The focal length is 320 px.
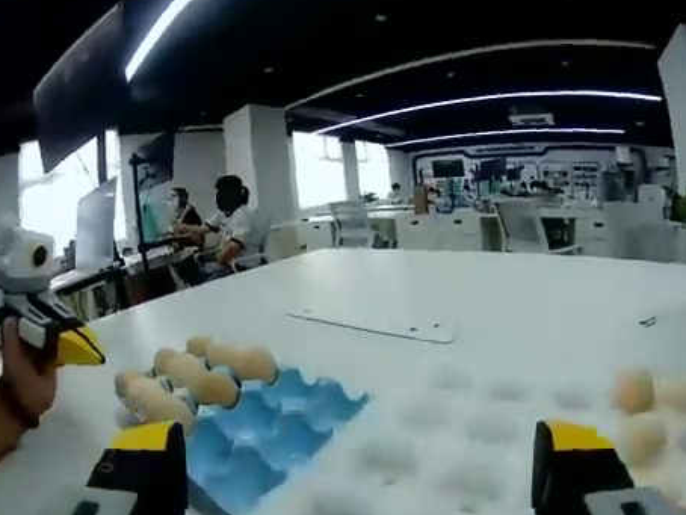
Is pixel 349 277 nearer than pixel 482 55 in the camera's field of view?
Yes

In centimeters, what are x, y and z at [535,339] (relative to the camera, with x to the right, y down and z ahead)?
(23.5, 9.7, 32.8)

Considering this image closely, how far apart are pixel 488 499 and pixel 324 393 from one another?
0.160 meters

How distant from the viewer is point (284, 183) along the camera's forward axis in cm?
459.8

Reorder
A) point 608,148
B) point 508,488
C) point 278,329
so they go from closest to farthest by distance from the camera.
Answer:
1. point 508,488
2. point 278,329
3. point 608,148

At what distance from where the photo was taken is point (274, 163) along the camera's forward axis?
445.9cm

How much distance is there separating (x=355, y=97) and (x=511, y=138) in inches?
119.41

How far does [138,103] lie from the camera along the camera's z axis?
10.462 ft

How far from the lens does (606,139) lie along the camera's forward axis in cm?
399.4

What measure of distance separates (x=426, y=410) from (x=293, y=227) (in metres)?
3.722

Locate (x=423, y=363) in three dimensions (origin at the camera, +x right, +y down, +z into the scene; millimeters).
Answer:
(87, 114, 324)

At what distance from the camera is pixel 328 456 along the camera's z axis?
163 mm

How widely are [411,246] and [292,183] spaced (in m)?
2.567

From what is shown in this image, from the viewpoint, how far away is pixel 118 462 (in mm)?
63

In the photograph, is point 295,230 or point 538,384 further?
point 295,230

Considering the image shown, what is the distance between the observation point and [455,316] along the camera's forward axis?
1.446 ft

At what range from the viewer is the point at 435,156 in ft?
19.040

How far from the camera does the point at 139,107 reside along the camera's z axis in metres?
3.317

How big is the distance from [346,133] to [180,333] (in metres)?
5.630

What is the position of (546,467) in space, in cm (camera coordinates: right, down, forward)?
(5.7, 5.8, 6.1)

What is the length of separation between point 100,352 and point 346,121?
5.629 m

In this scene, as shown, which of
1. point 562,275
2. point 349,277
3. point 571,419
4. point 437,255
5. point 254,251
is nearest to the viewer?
point 571,419

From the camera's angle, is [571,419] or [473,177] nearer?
[571,419]
